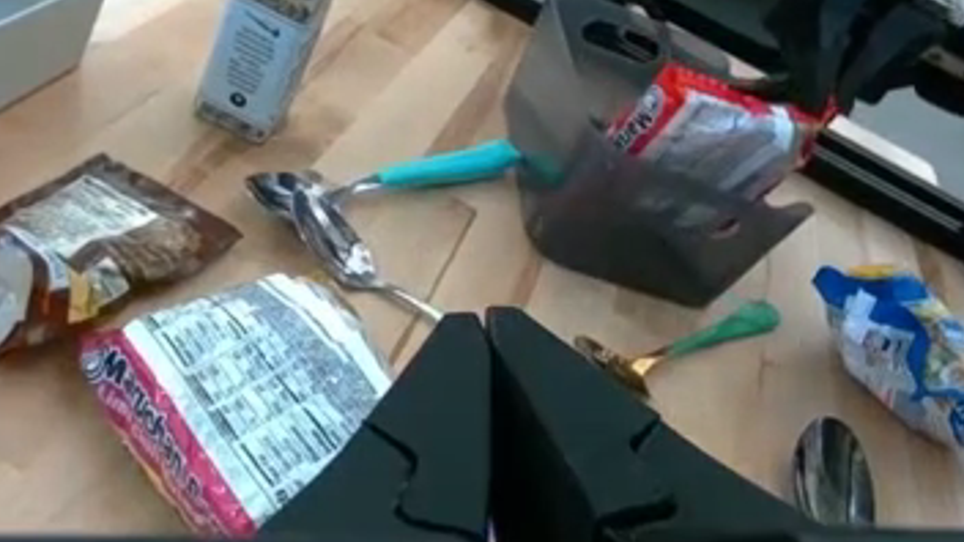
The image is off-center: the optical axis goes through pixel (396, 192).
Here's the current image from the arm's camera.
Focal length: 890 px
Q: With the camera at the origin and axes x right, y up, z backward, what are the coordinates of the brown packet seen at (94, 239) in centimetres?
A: -11.9, -1.9, -35.0
